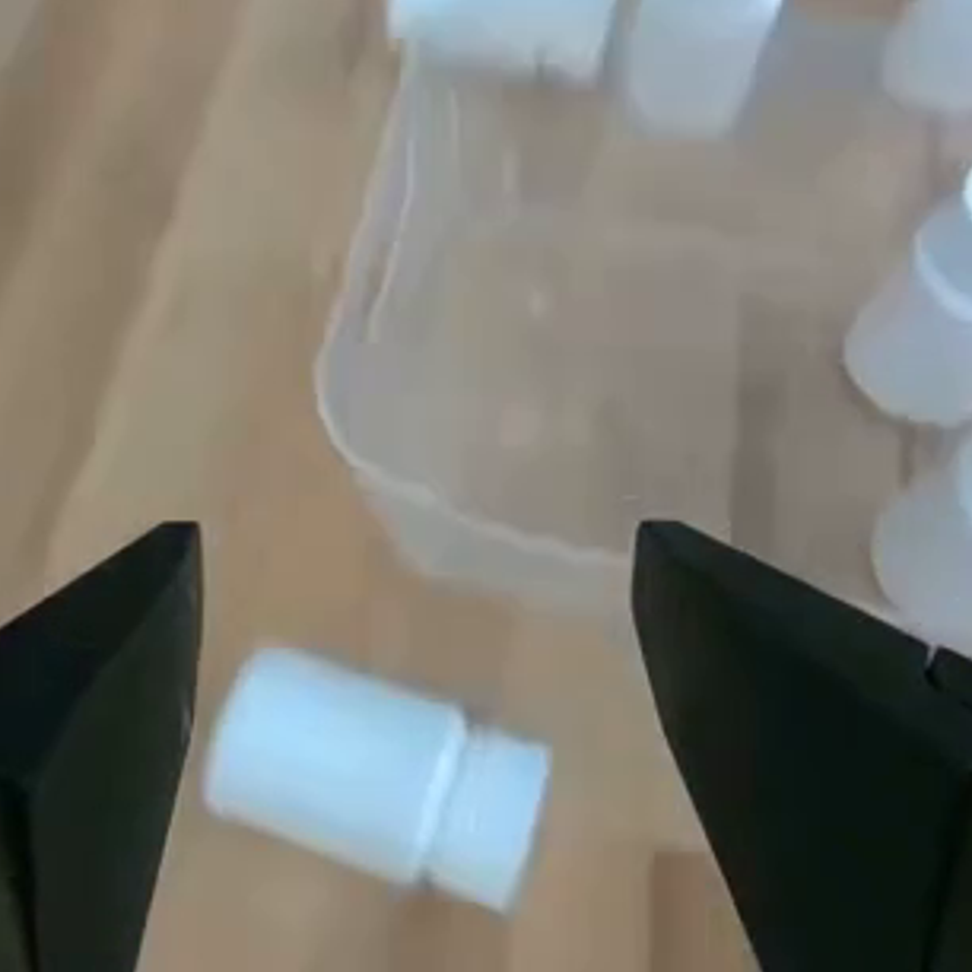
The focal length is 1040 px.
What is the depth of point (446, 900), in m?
0.238
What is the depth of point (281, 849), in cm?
24.6
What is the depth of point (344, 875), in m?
0.242
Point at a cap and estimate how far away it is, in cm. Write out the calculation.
Position in the image: (481, 852)
Edge pixels: (466, 897), (515, 739)
Size in the image = sqrt((515 - 466)^2 + (897 - 739)^2) = 165 px
Actual size ≈ 3.3 cm
Distance = focal length * actual size / size in the image = 1040 * 3.3 / 165 = 20.8 cm
